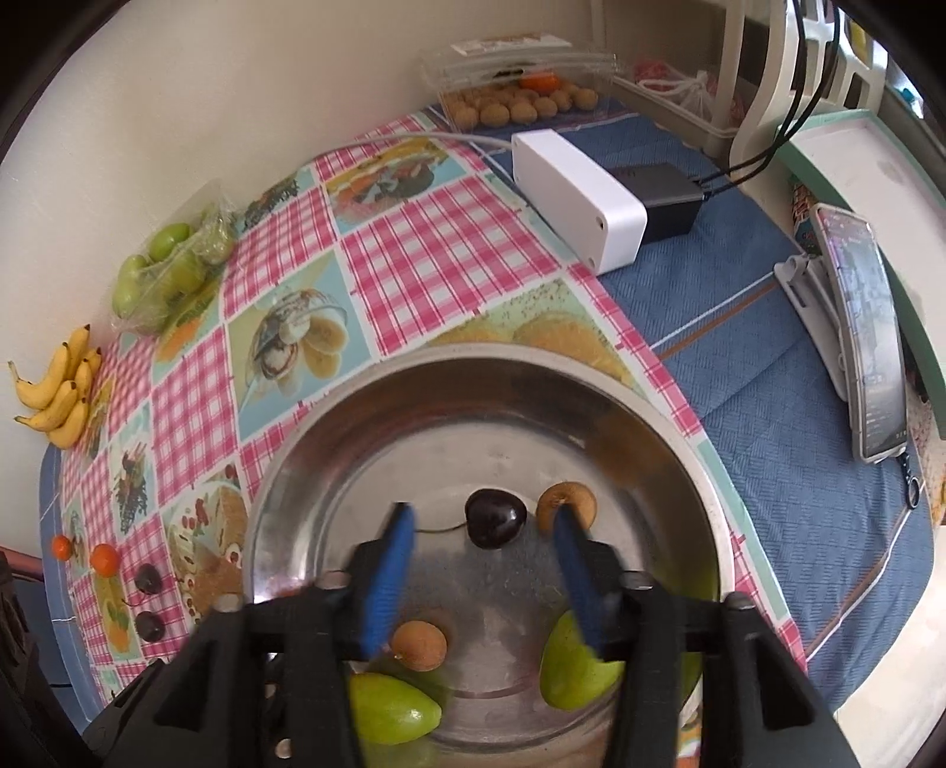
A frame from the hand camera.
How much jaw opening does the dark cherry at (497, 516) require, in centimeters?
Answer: 2.6 cm
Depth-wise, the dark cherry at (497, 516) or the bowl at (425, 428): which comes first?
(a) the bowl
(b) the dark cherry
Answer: (b) the dark cherry
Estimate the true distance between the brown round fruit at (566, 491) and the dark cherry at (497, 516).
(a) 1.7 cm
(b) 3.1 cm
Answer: (b) 3.1 cm
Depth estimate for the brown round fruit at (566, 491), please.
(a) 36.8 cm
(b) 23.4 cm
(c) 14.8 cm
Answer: (c) 14.8 cm
